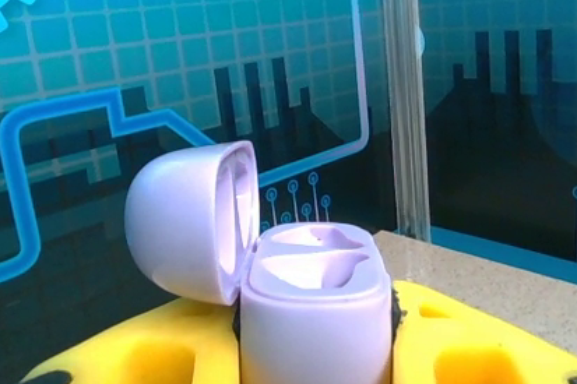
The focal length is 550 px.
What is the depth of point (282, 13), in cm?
69.0
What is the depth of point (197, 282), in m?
0.071
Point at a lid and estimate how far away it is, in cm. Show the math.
Pixel: (193, 204)
Edge pixels: (192, 148), (192, 298)
Span in the image = 298 - 148 = 150 px
True span ≈ 2.1 cm
Distance from the camera = focal length · true span / span in the image = 550 · 2.1 / 150 = 7.7 cm
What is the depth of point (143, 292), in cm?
58.3
